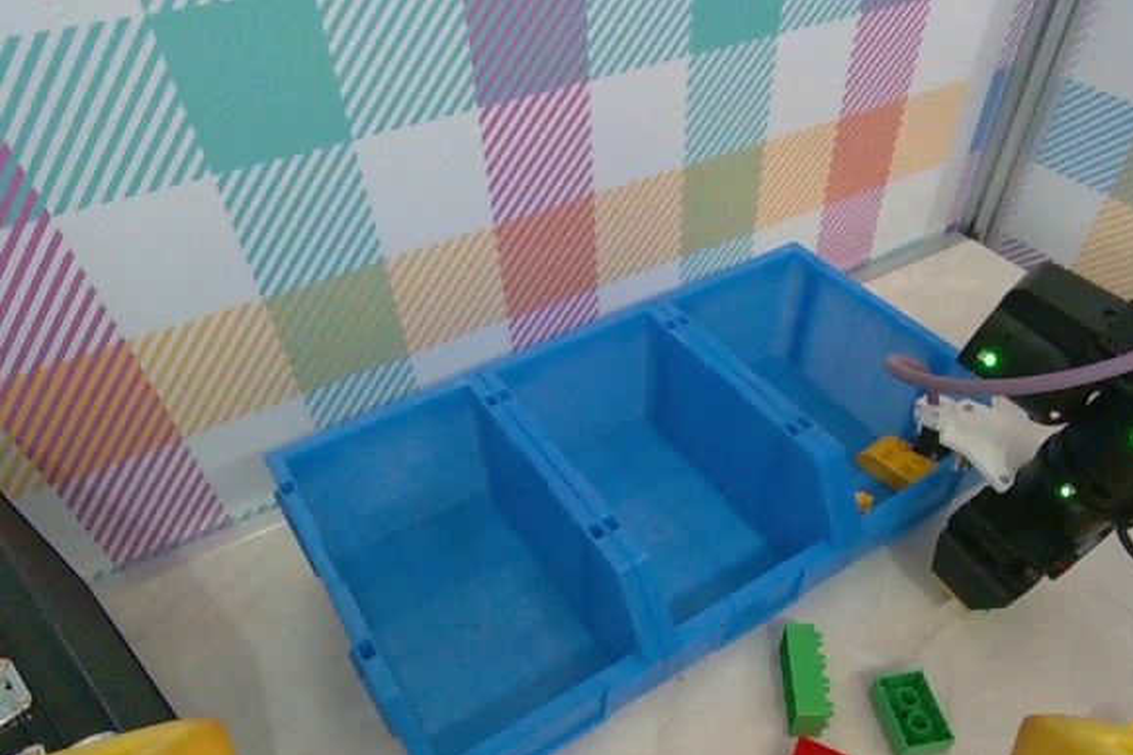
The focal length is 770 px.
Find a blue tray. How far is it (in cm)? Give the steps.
Pixel: (554, 527)
Endpoints: (573, 333), (719, 647)
Apparent size = √((719 - 573)² + (647 - 333)²) = 346 px
True size ≈ 24.8 cm
Depth = focal length × true size / apparent size = 770 × 24.8 / 346 = 55.2 cm
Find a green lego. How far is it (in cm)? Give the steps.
Pixel: (807, 687)
Endpoints: (799, 625), (812, 734)
Apparent size = √((812 - 799)² + (734 - 625)²) = 110 px
True size ≈ 6.7 cm
Depth = focal length × true size / apparent size = 770 × 6.7 / 110 = 46.9 cm
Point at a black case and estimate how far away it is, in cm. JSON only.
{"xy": [85, 677], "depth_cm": 28.9}
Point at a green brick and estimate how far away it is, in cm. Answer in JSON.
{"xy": [914, 726], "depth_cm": 47.2}
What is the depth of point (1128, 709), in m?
0.489
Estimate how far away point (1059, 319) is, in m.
0.394
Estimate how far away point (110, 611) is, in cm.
54.7
